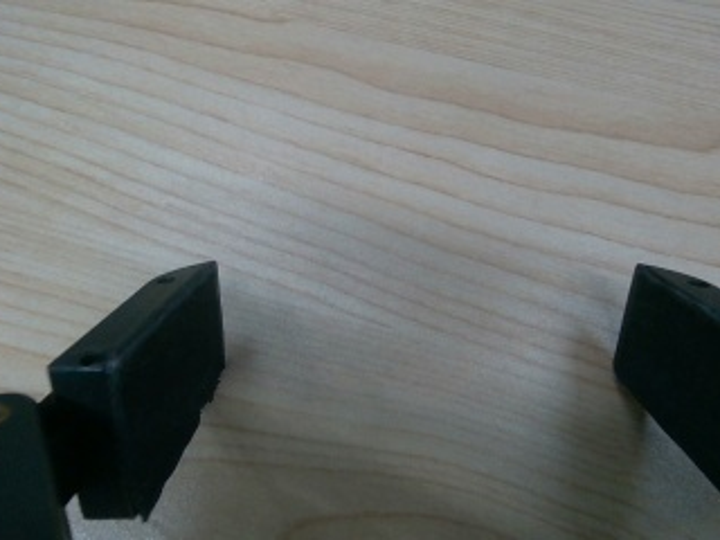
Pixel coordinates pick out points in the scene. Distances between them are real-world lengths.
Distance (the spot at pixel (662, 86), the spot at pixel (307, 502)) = 14 cm
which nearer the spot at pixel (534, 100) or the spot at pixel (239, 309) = the spot at pixel (239, 309)
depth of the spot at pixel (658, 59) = 14 cm
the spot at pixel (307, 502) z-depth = 9 cm
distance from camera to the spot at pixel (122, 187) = 12 cm
